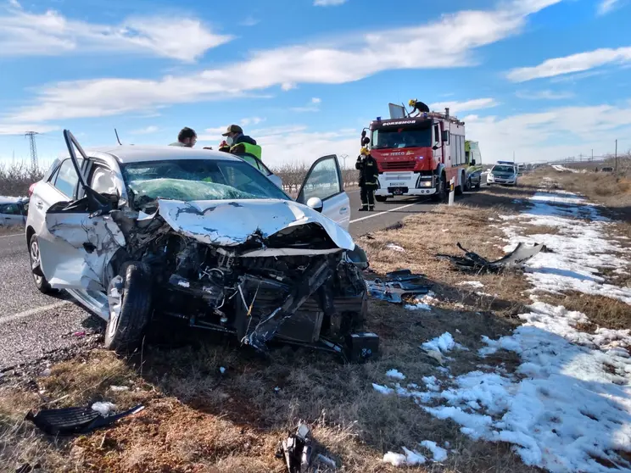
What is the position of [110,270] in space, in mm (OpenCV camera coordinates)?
(-1569, 263, 3631)

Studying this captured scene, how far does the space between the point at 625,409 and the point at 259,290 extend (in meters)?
2.86

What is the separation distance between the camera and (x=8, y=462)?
2.24m

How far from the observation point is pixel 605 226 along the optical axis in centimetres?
1346

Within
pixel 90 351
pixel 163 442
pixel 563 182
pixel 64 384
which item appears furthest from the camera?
pixel 563 182

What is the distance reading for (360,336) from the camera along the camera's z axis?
12.5ft

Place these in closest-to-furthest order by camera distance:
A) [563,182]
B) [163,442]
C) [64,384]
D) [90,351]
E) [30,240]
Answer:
1. [163,442]
2. [64,384]
3. [90,351]
4. [30,240]
5. [563,182]

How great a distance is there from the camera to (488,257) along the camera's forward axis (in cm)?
834

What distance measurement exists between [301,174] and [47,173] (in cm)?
3277

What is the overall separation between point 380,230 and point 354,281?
737 centimetres

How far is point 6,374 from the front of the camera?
3.32 m

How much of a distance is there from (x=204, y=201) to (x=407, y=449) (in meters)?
2.23

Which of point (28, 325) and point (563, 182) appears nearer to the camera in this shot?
point (28, 325)

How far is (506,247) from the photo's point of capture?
9.35 meters

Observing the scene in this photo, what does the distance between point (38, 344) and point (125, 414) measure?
60.2 inches

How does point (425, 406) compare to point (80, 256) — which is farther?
point (80, 256)

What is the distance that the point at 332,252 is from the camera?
3.41 meters

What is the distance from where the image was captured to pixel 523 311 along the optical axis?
5586 mm

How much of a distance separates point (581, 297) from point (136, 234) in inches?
218

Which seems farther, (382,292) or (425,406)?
(382,292)

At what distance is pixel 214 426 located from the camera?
280 cm

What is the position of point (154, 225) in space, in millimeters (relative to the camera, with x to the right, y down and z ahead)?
(-1151, -82, 3393)

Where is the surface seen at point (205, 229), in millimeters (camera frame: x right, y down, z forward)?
(-730, -48, 3148)
